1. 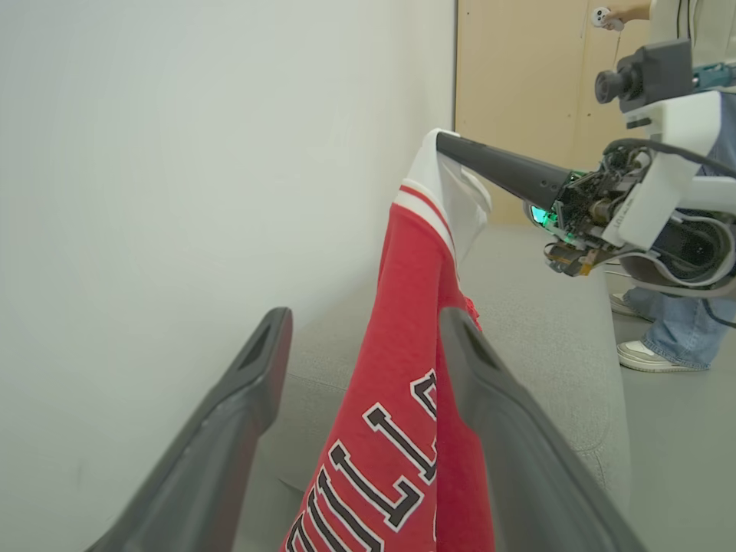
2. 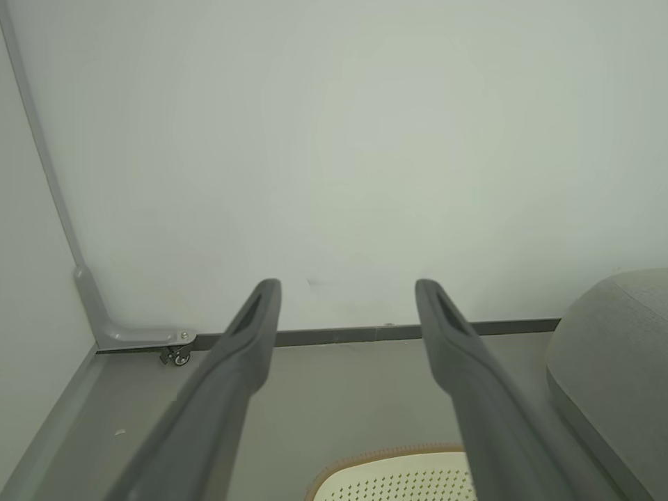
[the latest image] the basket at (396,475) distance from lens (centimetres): 49.3
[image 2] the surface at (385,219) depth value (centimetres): 76.2
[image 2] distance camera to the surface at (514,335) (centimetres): 93.2
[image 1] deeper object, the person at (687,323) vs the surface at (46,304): person at (687,323)
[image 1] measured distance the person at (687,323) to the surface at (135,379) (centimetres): 135.4
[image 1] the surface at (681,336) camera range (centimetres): 101.6
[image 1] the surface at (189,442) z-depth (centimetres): 6.5
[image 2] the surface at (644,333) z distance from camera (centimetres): 48.3
